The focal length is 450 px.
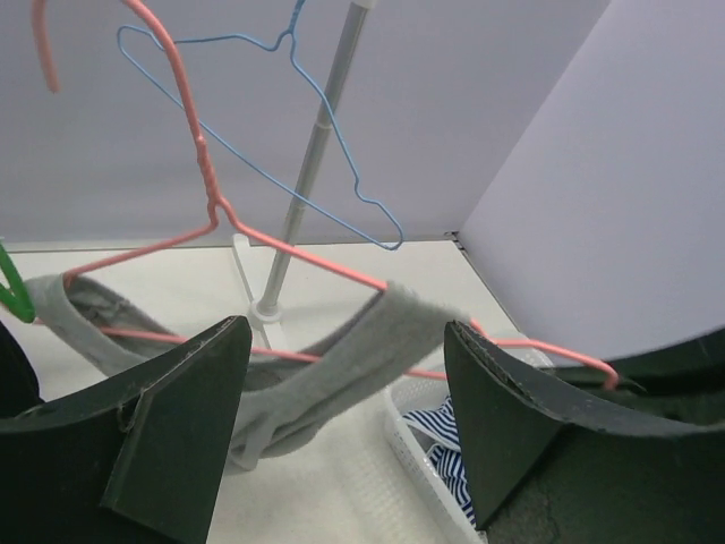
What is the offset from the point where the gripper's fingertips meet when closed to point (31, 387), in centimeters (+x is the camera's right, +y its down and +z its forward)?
(-31.3, 8.9, 27.6)

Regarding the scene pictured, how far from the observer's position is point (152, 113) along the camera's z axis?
65.1 centimetres

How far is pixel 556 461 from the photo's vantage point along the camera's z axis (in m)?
0.064

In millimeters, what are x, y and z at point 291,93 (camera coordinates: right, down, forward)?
(-110, -295, 713)

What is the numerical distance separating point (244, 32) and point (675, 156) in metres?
0.727

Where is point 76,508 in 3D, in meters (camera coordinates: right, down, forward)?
(-0.041, 0.033, 0.063)

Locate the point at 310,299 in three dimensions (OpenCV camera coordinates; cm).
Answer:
(-9.2, 4.2, 83.6)

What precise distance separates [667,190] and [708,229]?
9.2 centimetres

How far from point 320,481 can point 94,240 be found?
1.799 ft

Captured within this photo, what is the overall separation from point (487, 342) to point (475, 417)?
20mm

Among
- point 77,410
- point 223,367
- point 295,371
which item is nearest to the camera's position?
point 77,410

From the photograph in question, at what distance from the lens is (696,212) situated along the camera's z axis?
2.401 ft

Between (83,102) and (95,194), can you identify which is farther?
(95,194)

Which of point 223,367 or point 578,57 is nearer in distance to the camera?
point 223,367

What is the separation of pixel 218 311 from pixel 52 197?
1.010ft

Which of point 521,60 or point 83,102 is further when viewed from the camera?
point 521,60

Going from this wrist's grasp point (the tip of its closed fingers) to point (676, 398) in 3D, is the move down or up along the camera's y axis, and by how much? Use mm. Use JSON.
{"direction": "down", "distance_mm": 46}

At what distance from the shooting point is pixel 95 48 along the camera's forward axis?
56.1 cm

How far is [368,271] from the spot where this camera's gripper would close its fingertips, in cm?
80.4

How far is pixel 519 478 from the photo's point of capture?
79 millimetres

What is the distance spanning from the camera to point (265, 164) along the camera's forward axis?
2.615 feet

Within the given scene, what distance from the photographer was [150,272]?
750mm

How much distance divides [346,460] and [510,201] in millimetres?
711

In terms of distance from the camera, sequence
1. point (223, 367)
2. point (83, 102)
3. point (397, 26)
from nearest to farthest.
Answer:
point (223, 367) < point (83, 102) < point (397, 26)

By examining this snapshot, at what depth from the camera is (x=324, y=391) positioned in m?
0.287

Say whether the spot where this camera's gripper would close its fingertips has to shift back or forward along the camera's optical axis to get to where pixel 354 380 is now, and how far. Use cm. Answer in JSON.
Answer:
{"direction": "forward", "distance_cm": 13.0}

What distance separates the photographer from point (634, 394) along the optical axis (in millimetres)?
241
